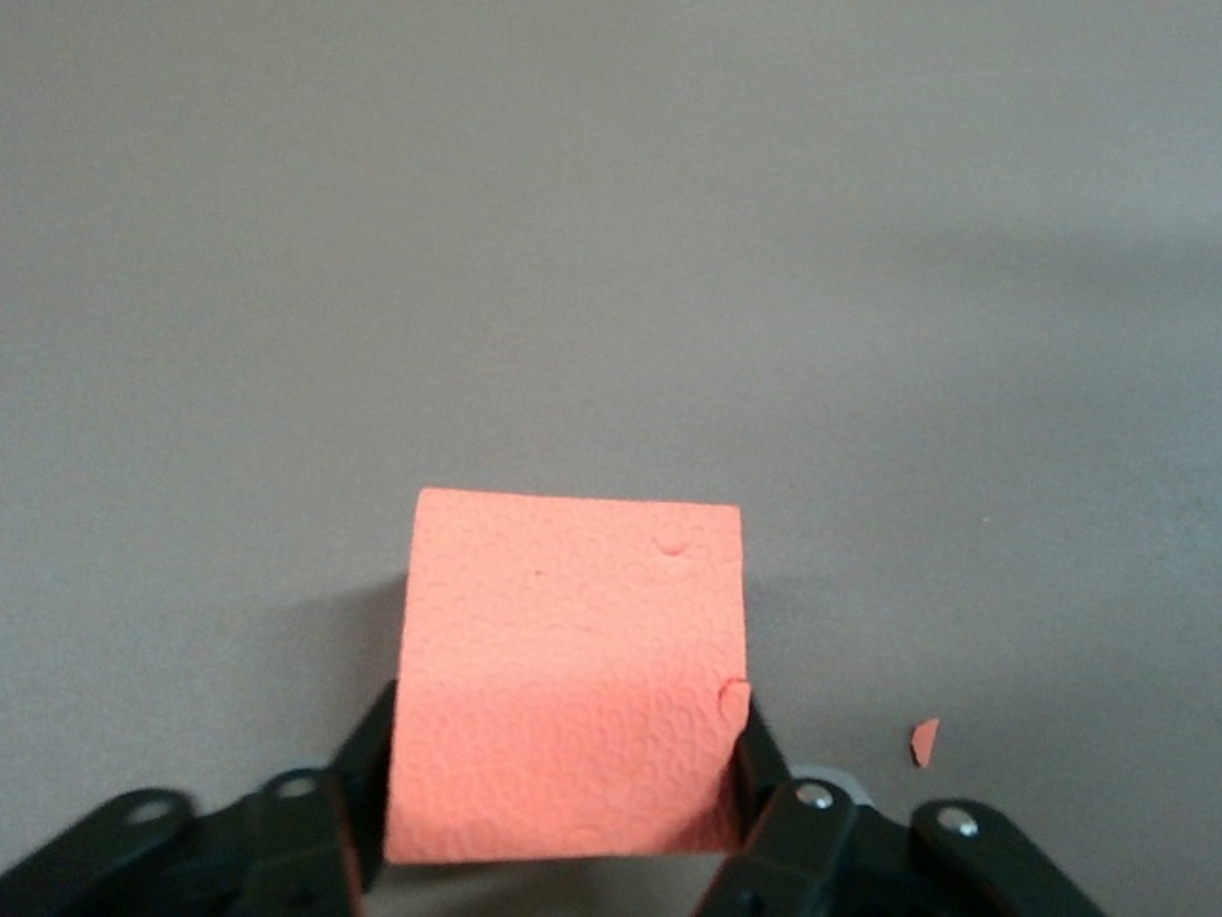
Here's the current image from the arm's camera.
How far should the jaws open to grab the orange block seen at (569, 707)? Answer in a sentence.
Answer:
A grasp on the orange block seen at (569, 707) requires a jaw opening of about 5.9cm.
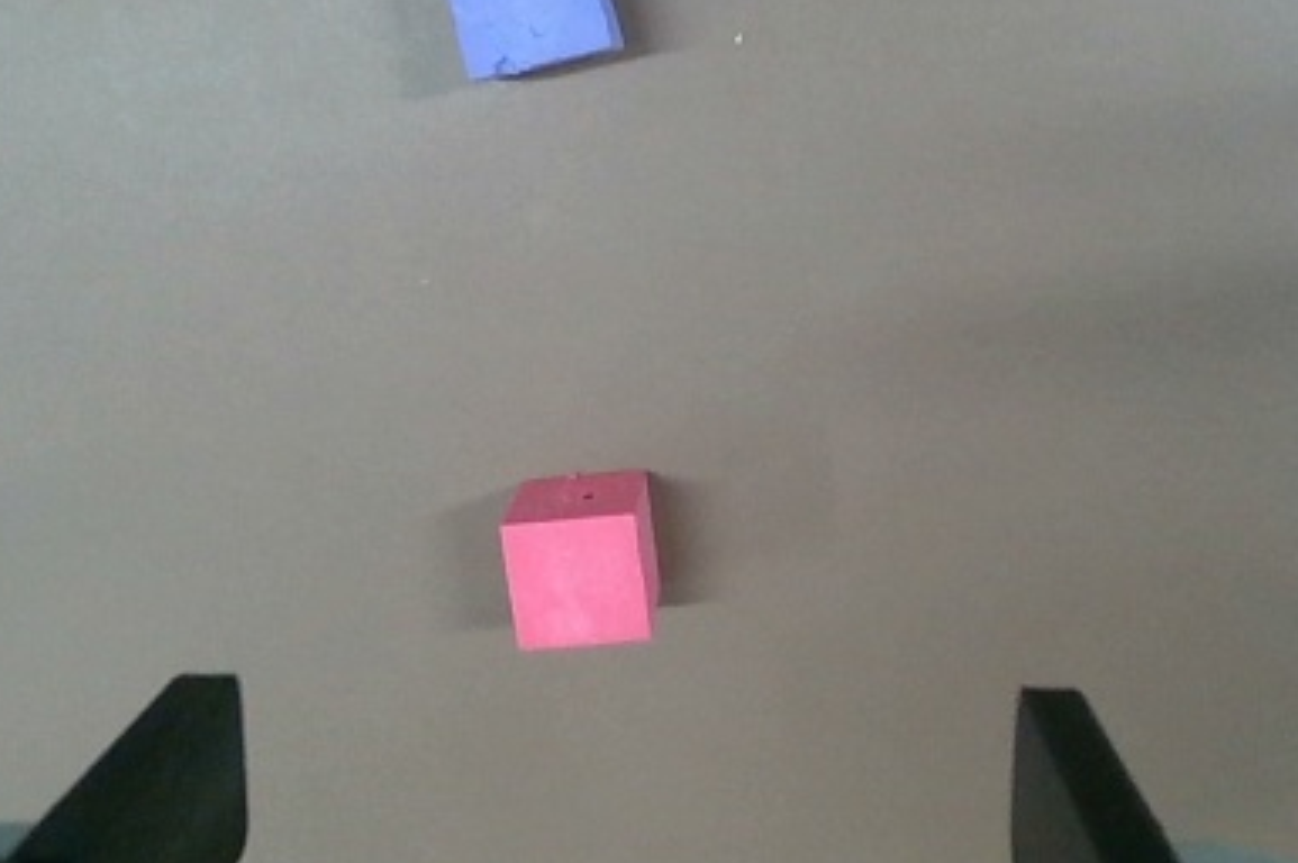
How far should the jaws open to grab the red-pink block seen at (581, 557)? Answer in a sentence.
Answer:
A grasp on the red-pink block seen at (581, 557) requires a jaw opening of about 6.5cm.
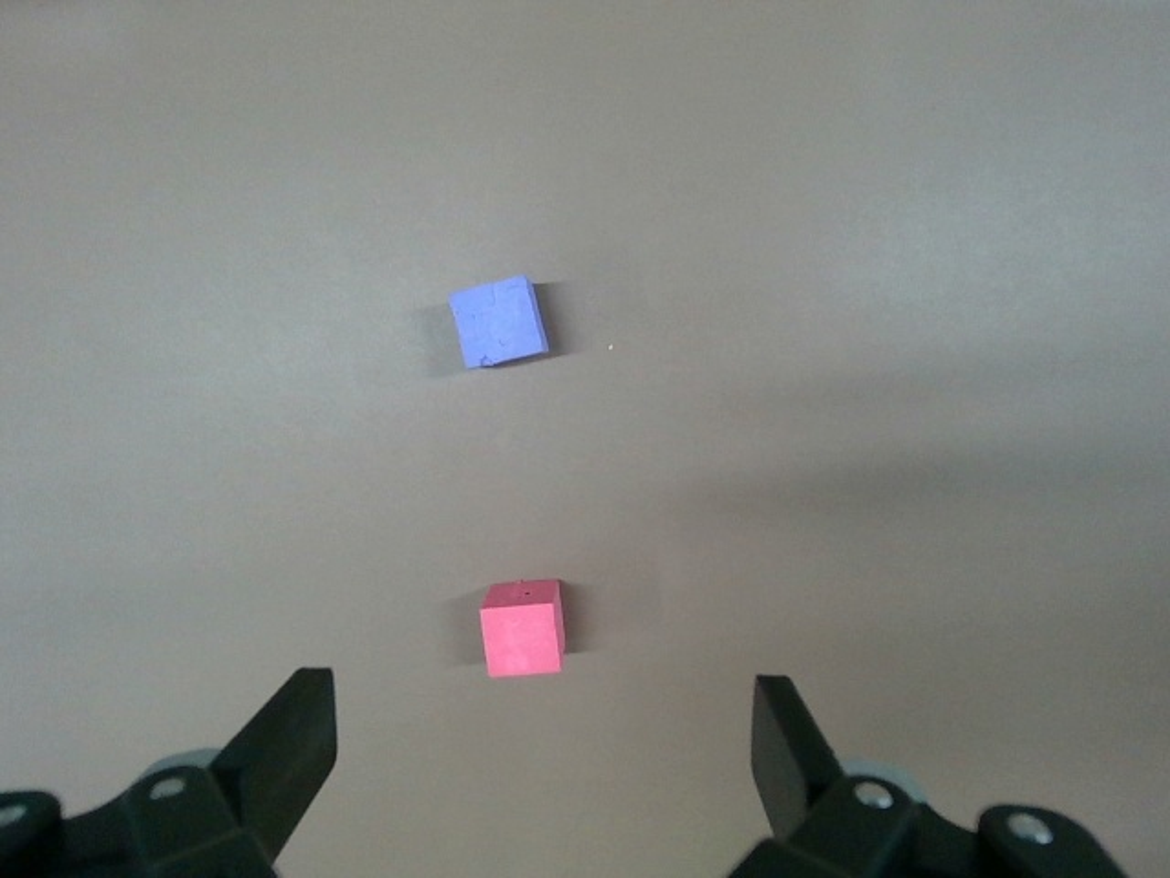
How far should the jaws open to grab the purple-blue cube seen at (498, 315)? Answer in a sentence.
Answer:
A grasp on the purple-blue cube seen at (498, 315) requires a jaw opening of about 6.3cm.
